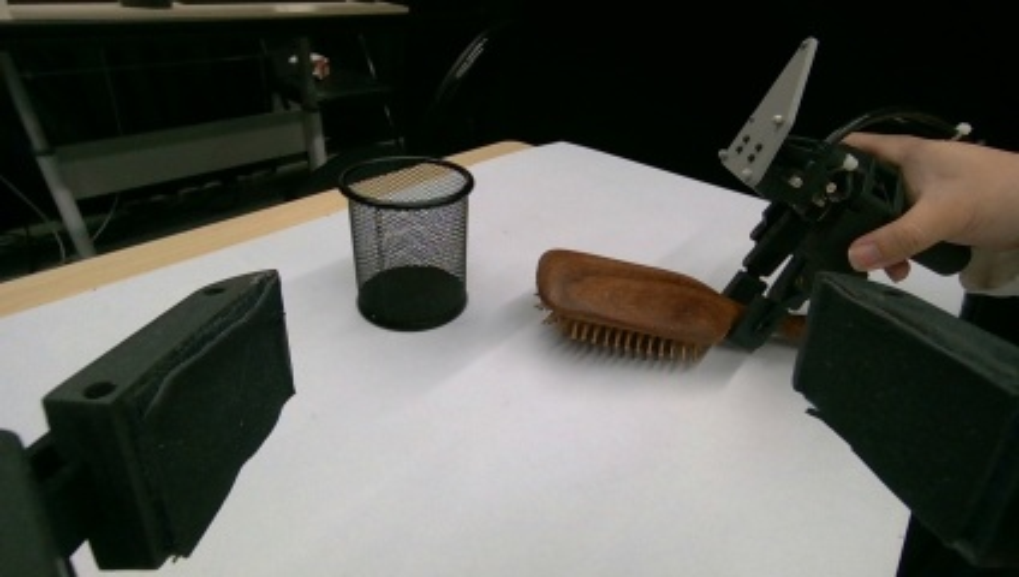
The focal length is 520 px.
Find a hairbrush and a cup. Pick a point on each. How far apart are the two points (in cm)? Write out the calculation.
Hairbrush: at (630, 306), depth ≈ 34.0 cm
Cup: at (419, 224), depth ≈ 32.9 cm
Gap in the image plane ≈ 14.5 cm
Depth gap = 34.0 − 32.9 = 1.1 cm
Straight-line distance = √(gap in the image plane² + depth gap²) = √(14.5² + 1.1²) = 14.5 cm
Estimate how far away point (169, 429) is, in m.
0.063
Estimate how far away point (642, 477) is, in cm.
27.6
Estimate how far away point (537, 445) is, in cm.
29.1
